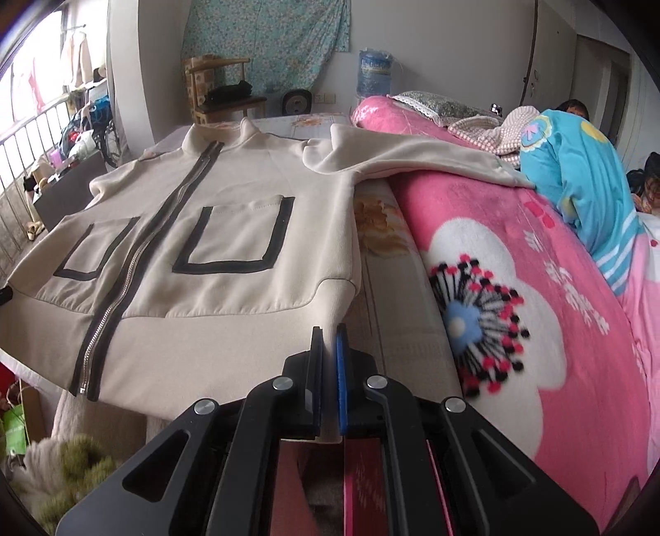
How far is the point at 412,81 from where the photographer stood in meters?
1.524

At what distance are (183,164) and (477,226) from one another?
0.476 meters

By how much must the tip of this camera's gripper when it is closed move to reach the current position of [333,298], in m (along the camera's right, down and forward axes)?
(0.002, -0.022, 0.018)

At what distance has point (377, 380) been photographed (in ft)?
0.256

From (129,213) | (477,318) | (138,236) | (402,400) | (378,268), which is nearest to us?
(402,400)

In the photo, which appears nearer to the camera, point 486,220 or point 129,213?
point 486,220

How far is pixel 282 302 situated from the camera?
0.621 feet

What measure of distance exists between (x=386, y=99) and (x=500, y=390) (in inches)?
32.21

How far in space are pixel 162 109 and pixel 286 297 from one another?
201.7 centimetres

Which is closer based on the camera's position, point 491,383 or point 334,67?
point 491,383

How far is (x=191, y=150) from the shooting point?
0.399m

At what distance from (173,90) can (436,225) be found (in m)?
2.161

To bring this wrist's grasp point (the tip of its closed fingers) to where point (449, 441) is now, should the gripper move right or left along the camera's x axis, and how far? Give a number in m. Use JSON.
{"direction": "right", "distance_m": 0.033}

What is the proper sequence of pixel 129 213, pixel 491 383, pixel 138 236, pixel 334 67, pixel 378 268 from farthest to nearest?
1. pixel 334 67
2. pixel 129 213
3. pixel 138 236
4. pixel 378 268
5. pixel 491 383

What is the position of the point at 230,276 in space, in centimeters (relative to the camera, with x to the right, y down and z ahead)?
(-8.6, 0.2, 21.6)

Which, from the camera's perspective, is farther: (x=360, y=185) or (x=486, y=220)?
(x=360, y=185)

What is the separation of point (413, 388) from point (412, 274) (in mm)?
102

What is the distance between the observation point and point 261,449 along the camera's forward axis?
5.0 cm

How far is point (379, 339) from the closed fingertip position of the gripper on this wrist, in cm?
5.8

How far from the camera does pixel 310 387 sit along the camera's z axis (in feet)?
0.257

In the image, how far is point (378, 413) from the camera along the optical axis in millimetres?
68

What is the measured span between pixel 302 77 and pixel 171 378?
2.119 meters

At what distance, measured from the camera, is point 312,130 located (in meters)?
0.506

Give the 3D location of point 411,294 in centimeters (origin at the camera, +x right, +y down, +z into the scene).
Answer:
(6.9, 1.8, 20.0)

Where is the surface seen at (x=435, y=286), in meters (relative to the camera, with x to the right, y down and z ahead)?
(0.101, 0.013, 0.221)

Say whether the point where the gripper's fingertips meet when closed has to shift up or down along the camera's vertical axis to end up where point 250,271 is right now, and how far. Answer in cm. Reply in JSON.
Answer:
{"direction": "up", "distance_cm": 3.8}

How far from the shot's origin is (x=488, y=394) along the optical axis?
0.451ft
